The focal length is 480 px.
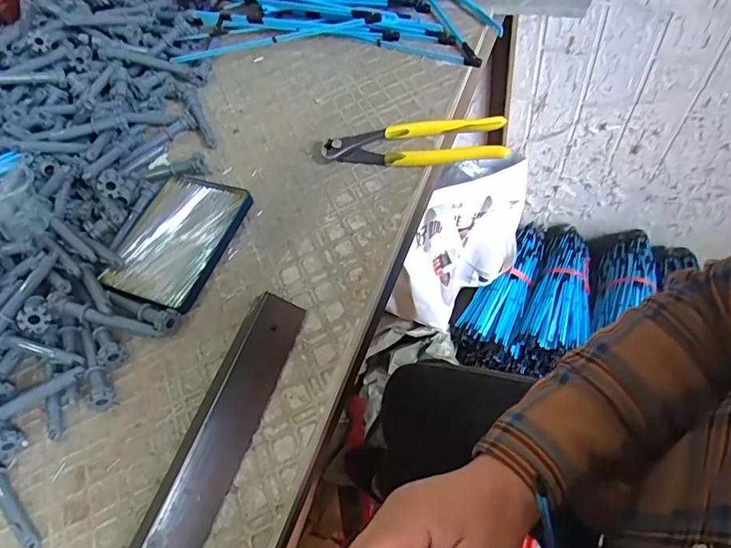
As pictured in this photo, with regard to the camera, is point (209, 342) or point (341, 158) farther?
point (341, 158)

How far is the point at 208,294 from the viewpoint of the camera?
16.10 inches

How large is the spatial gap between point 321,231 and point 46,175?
27.9 cm

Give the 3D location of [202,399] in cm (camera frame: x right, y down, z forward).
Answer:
(-12.3, 9.5, 36.4)

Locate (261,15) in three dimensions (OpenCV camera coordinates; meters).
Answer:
(-0.120, -0.298, 0.557)

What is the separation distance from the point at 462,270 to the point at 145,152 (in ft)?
2.069

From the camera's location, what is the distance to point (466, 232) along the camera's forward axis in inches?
33.30

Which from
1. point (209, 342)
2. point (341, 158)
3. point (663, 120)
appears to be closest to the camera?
point (209, 342)

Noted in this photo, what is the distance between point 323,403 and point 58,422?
0.674 ft

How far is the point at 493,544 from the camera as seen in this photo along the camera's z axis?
24.1cm

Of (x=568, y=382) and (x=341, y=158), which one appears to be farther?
(x=341, y=158)

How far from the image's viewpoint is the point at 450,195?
2.459 feet

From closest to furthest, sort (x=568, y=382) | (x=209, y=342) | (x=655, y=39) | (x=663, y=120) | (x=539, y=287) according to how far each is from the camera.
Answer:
(x=568, y=382)
(x=209, y=342)
(x=655, y=39)
(x=663, y=120)
(x=539, y=287)

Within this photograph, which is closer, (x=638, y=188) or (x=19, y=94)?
(x=19, y=94)

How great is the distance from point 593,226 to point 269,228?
2.675ft

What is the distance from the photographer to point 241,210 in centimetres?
44.9

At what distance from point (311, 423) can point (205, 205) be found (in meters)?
0.239

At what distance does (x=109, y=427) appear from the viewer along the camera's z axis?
366mm

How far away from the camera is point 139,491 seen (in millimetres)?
338

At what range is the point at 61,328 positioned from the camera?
0.402 meters

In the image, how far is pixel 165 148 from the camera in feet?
1.671

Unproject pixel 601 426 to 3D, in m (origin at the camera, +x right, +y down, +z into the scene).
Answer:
(0.136, 0.089, 0.279)

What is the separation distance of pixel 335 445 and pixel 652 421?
0.772 m
